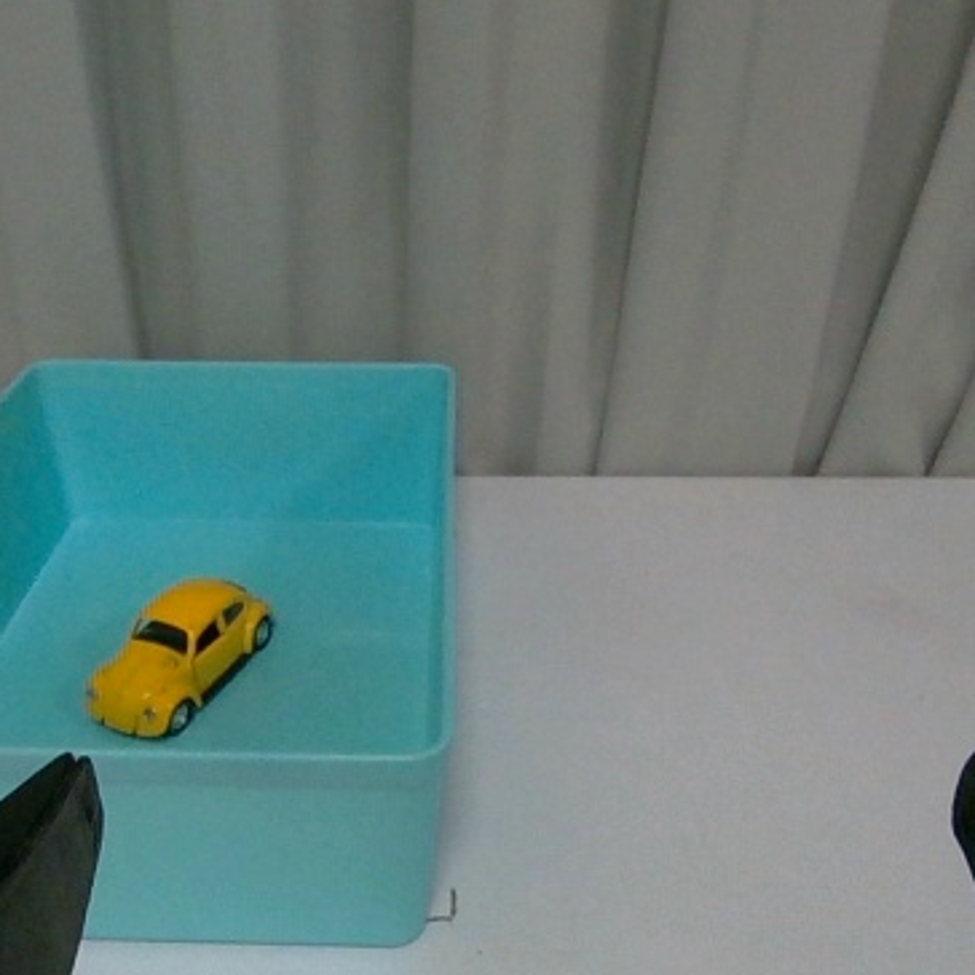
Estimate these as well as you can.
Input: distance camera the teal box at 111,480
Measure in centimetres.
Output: About 61.5cm
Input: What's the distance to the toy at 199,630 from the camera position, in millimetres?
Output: About 465mm
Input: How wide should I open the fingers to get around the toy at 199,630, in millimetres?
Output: About 47mm
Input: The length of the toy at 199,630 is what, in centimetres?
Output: About 8.7cm
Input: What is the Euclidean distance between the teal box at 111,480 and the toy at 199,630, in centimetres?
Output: About 18.6cm
